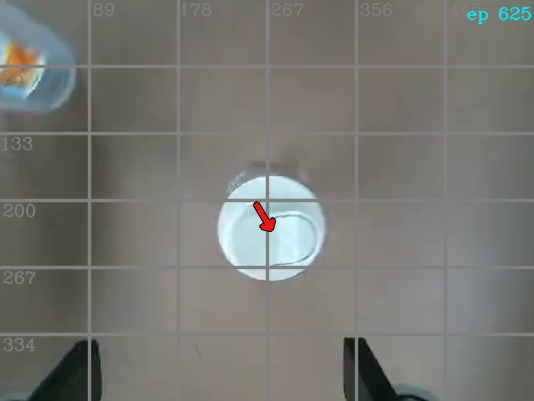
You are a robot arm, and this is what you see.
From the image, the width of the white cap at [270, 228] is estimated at 56 millimetres.
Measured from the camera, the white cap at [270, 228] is 202 millimetres away.
